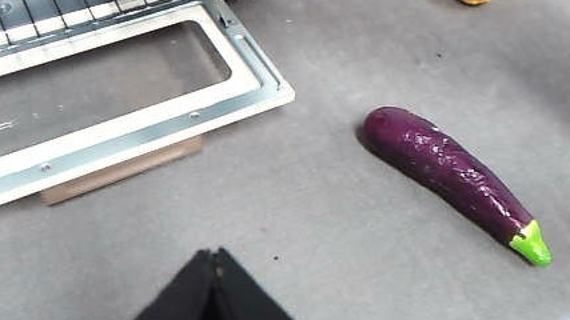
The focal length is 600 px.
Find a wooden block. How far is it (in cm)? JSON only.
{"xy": [72, 188], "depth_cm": 47.7}
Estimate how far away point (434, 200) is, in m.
0.486
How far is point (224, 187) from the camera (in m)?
0.495
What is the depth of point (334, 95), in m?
0.554
